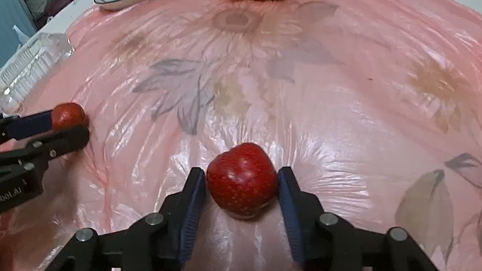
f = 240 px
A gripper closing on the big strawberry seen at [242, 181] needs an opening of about 3.1 cm.
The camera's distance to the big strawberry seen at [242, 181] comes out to 10.0 cm.
